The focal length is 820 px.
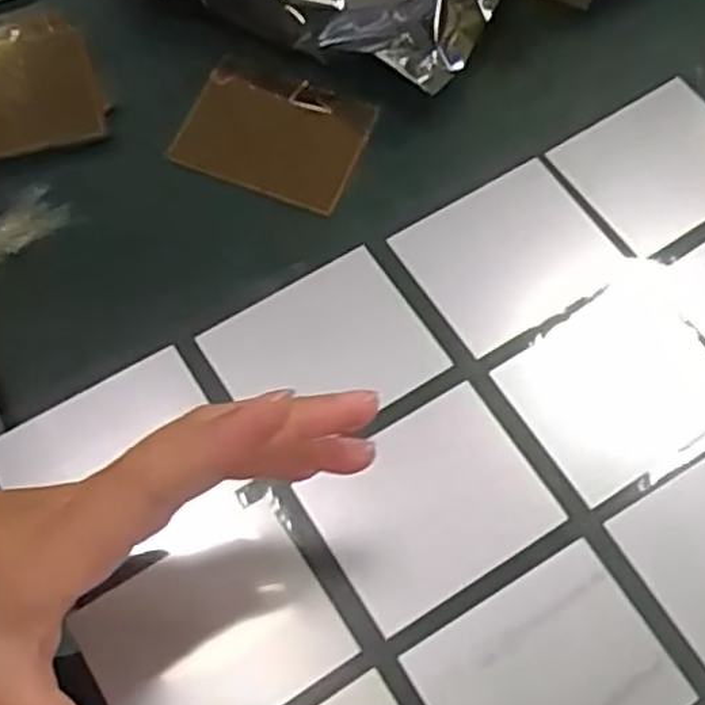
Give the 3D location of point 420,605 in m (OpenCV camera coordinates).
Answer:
(0.030, 0.111, 0.353)

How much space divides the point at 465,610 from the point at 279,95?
32.5 cm

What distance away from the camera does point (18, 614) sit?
231mm

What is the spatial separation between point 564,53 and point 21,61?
0.31 metres

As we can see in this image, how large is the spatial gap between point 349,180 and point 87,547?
0.909 ft

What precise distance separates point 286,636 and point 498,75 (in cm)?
32.1

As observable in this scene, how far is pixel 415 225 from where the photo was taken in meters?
0.43

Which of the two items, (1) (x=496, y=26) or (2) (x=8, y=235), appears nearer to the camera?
(2) (x=8, y=235)

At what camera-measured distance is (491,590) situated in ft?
1.17

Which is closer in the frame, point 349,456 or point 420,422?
point 349,456

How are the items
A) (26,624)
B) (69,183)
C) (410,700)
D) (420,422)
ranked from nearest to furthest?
(26,624), (410,700), (420,422), (69,183)

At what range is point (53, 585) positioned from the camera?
22.5 centimetres

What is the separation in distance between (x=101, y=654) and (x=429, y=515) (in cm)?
15.4

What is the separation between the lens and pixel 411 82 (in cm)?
43.9

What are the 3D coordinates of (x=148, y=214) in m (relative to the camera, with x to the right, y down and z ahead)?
(-0.109, -0.073, 0.433)

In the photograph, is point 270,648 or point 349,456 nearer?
point 349,456

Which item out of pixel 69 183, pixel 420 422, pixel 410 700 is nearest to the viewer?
pixel 410 700

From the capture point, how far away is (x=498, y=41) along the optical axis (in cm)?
46.8

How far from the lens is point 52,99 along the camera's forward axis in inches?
17.69

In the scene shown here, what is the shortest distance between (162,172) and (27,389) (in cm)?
13.8

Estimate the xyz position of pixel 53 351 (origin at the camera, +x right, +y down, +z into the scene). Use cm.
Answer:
(-14.4, 0.0, 38.8)

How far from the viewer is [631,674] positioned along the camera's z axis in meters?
0.35

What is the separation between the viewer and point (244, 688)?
1.105 feet
